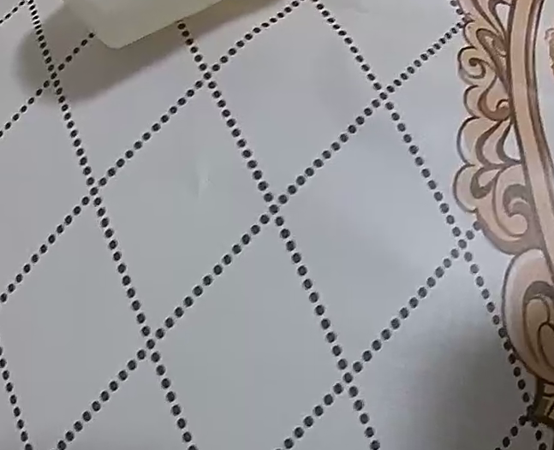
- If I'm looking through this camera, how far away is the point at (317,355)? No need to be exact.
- 26 cm.
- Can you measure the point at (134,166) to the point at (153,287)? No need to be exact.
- 7 cm.
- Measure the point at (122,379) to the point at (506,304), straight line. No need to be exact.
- 21 cm.
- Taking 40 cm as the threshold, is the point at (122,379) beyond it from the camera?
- No.
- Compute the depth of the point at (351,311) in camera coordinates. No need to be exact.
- 27 cm.
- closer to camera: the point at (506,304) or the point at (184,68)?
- The point at (506,304).
